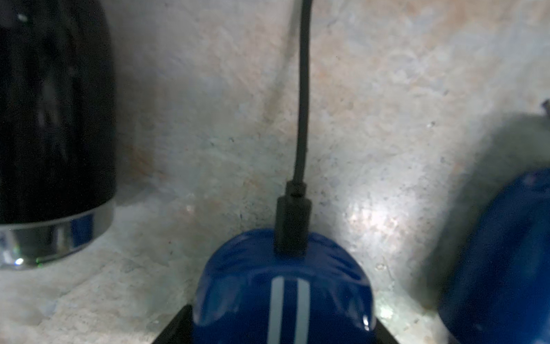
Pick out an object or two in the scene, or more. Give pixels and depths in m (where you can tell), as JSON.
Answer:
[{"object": "plug", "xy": [293, 225]}, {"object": "blue shaver", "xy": [283, 290], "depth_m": 0.059}]

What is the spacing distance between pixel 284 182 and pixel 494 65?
0.229ft

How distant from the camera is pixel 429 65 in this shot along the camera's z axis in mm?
69

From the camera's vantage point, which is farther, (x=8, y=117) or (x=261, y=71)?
(x=261, y=71)

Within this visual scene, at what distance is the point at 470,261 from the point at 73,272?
0.142m

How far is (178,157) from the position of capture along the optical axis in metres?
0.075

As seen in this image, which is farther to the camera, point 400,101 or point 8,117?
point 400,101

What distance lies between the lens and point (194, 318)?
6.4 centimetres

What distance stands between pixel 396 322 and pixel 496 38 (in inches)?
3.90

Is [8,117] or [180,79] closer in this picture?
[8,117]

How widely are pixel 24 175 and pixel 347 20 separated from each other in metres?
0.084

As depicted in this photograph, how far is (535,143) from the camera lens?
3.00 inches

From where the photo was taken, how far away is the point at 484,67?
7.0 cm

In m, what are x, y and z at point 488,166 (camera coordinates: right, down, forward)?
(0.071, -0.002, 0.078)

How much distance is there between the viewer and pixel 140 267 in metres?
0.087

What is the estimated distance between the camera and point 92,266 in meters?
0.086

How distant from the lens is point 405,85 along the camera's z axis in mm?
71

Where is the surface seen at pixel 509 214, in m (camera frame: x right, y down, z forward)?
(0.069, 0.012, 0.069)
